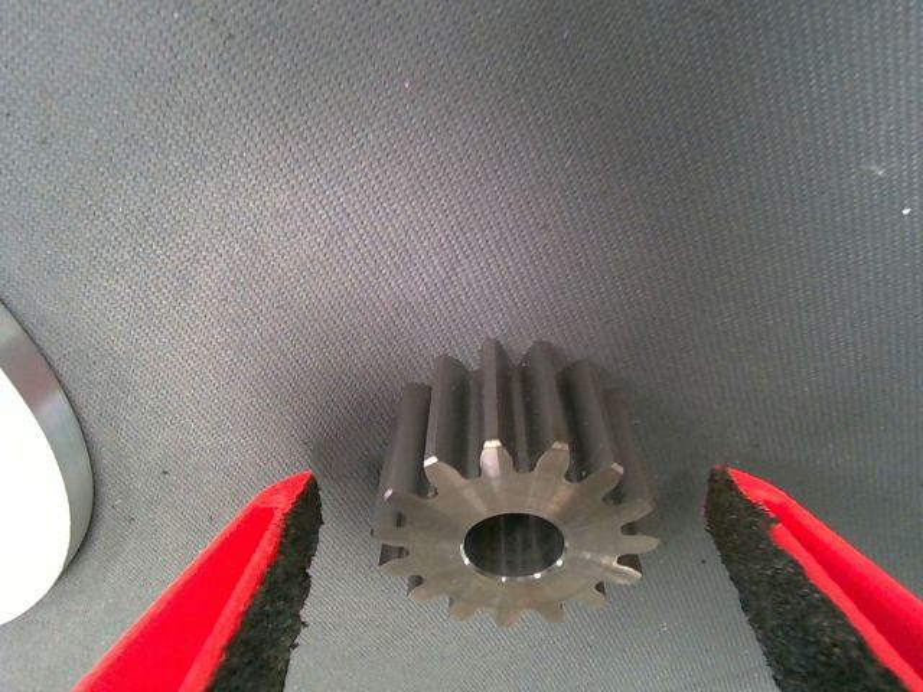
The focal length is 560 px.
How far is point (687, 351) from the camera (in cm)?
8.7
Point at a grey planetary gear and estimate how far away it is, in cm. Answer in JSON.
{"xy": [511, 490], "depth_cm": 7.4}
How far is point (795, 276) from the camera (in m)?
0.081
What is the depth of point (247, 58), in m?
0.066
